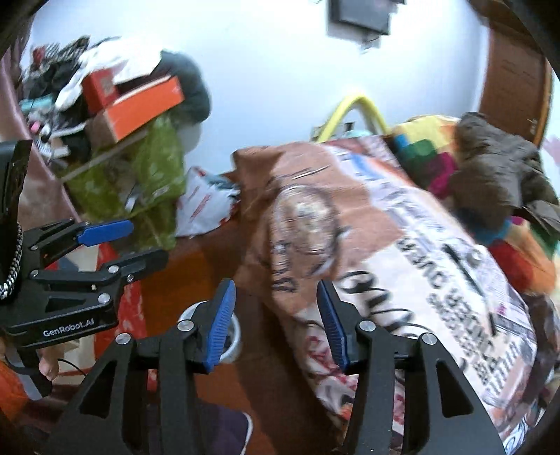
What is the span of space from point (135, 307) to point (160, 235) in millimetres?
342

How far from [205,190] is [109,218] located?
44.2cm

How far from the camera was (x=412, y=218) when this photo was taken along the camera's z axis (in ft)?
1.274

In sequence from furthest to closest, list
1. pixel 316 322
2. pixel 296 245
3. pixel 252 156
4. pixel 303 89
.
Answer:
pixel 303 89, pixel 252 156, pixel 296 245, pixel 316 322

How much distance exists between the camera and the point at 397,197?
0.433m

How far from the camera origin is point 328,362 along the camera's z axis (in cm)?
28.7

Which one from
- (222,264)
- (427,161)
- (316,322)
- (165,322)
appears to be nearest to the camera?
(316,322)

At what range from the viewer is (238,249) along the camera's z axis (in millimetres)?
950

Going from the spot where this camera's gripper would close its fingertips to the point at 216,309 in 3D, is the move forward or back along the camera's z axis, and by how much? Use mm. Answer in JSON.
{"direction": "back", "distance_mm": 40}

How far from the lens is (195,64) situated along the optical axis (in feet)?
1.895

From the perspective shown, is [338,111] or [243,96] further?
[338,111]

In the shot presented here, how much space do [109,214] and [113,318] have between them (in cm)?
73.1

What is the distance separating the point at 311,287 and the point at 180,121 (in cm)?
93.0

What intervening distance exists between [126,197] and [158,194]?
125 millimetres

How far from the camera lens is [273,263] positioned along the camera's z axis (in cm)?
39.2

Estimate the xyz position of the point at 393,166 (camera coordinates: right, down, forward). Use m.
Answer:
(0.414, -0.224, 0.635)

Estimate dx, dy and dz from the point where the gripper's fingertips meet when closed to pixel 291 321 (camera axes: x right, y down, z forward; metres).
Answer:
(0.030, 0.124, 0.233)

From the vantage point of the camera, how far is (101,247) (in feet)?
1.854

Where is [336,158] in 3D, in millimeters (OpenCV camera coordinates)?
(152, -178, 484)

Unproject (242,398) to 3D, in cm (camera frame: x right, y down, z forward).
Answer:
(-10.0, 53.6, 53.9)

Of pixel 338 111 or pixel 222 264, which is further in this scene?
pixel 338 111

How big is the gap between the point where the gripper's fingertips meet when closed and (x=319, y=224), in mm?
266

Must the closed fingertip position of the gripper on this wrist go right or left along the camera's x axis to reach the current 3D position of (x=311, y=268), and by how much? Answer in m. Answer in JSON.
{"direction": "right", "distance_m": 0.065}

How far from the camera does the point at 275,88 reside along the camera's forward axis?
0.952 m

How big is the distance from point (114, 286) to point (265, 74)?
1.139 m

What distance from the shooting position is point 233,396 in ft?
1.782

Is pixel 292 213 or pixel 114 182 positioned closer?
pixel 292 213
